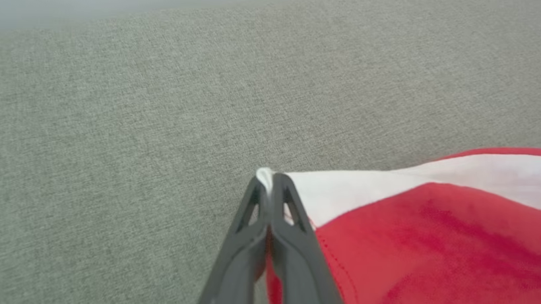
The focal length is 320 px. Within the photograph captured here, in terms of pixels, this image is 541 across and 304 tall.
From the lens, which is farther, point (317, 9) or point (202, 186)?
point (317, 9)

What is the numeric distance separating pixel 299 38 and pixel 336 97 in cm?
5.2

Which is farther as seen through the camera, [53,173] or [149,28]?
[149,28]

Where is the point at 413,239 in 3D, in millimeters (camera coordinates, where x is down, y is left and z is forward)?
(40, -65, 148)

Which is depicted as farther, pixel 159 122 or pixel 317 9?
pixel 317 9

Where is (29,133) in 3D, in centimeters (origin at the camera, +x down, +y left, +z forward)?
(-0.8, 10.8, 14.0)

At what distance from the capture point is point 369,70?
21.4 centimetres

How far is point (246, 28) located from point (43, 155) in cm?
13.7

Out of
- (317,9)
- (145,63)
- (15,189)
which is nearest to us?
(15,189)

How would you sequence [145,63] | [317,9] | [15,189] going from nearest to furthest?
[15,189]
[145,63]
[317,9]

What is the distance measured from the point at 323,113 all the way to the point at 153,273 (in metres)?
0.12

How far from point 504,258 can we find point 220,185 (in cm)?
13.8

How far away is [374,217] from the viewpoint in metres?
0.15

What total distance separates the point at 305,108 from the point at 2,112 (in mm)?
149

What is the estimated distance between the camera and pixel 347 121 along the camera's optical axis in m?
0.19

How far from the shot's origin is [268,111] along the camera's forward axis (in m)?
0.17

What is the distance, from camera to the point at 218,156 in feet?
0.51

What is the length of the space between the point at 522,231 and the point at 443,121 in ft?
0.27

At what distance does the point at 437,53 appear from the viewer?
0.24 meters

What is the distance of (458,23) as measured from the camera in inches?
10.82

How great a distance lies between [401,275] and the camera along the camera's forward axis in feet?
0.46

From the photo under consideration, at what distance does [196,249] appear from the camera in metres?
0.13

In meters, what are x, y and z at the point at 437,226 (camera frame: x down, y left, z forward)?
(0.035, -0.078, 0.151)
